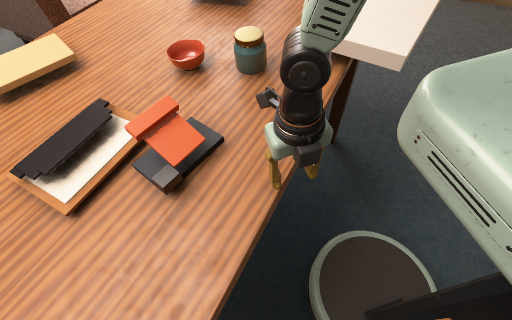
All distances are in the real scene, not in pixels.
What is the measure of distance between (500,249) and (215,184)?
0.389 m

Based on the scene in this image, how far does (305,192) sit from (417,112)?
3.569ft

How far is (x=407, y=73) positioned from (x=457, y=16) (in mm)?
975

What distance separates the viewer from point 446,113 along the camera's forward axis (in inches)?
9.51

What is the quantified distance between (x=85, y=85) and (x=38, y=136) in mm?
179

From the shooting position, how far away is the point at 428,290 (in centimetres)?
86.7

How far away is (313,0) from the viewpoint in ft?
0.677

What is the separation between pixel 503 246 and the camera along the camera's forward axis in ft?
0.694

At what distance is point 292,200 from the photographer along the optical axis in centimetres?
130.7

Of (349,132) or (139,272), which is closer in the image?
(139,272)

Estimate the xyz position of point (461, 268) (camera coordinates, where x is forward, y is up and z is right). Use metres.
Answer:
(1.081, -0.455, 0.862)

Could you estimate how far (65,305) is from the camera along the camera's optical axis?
1.247 ft

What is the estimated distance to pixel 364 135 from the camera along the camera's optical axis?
1519 mm

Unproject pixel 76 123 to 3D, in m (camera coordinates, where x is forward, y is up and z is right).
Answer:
(0.530, 0.075, -0.369)

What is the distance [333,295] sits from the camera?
2.874ft

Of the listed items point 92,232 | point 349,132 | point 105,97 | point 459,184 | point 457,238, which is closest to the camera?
point 459,184

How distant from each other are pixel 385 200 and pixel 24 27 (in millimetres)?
2378

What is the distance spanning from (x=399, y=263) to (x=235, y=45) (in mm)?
907

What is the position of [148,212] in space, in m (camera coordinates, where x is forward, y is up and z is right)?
(0.458, -0.093, -0.191)

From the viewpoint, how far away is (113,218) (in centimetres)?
45.6

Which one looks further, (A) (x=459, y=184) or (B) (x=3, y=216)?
(B) (x=3, y=216)

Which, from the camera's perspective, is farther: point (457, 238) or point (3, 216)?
point (457, 238)

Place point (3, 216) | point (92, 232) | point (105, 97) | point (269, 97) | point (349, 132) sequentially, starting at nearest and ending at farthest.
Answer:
point (269, 97) → point (92, 232) → point (3, 216) → point (105, 97) → point (349, 132)
